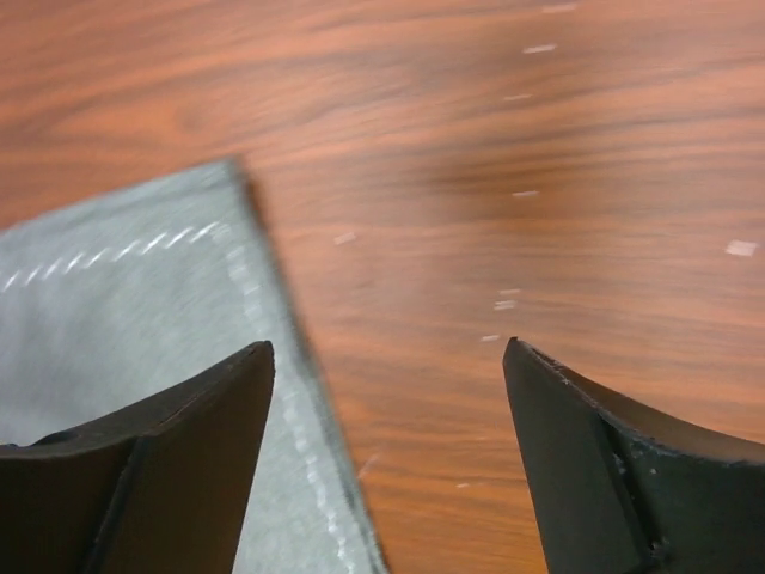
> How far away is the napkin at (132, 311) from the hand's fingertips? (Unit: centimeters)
About 21.3 cm.
